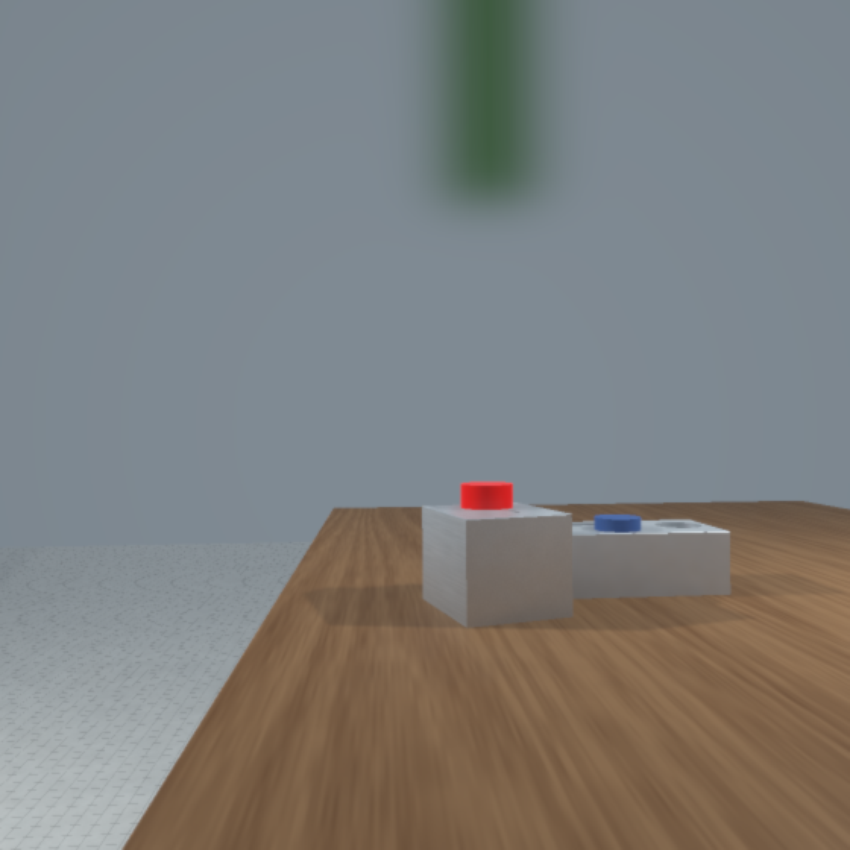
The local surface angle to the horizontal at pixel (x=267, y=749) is 0°.
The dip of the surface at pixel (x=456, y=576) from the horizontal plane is 90°.
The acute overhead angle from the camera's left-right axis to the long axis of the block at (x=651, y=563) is 4°.
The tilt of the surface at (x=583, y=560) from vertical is 0°.
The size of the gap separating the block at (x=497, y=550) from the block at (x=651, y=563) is 0.5in.
